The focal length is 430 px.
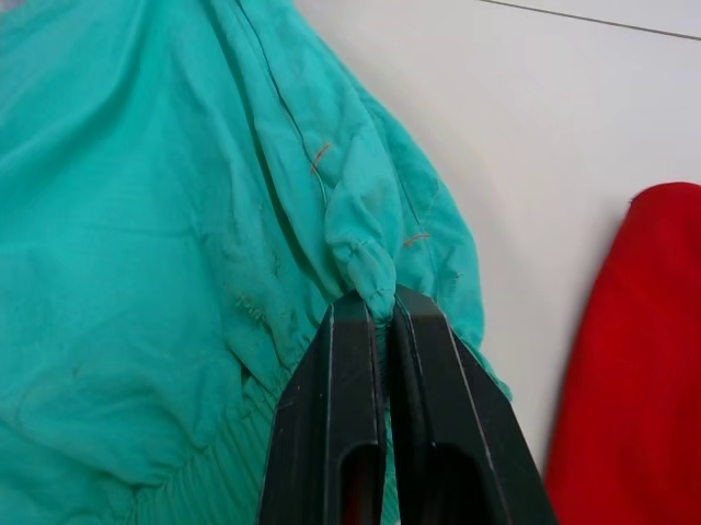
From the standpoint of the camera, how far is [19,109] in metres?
0.203

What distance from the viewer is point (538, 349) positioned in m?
0.154

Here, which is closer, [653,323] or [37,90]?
[653,323]

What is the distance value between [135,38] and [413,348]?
23.4cm

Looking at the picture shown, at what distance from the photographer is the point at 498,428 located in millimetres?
60

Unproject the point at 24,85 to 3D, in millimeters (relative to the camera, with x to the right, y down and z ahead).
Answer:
(-162, -87, 211)

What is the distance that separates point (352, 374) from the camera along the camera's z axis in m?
0.065

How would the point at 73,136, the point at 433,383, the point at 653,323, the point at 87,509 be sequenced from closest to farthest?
the point at 433,383 → the point at 87,509 → the point at 653,323 → the point at 73,136

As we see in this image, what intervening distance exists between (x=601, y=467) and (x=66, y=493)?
0.471 feet

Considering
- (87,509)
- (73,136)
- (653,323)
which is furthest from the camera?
(73,136)

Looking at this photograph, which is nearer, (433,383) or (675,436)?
(433,383)

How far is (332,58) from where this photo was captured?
0.157 metres

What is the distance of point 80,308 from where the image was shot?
147 mm

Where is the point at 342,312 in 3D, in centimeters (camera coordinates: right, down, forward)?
(-0.2, 1.0, 7.9)

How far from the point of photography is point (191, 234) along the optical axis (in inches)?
6.01

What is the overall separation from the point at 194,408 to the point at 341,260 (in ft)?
0.174

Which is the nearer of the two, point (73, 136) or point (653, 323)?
point (653, 323)

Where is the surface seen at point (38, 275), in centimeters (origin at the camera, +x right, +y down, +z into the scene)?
(-11.5, 0.5, 15.7)

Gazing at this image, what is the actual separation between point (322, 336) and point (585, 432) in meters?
0.102

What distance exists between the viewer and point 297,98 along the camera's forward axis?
0.145 m

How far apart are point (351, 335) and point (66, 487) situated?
88mm

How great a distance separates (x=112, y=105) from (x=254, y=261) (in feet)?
0.461

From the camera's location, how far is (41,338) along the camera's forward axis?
139 mm
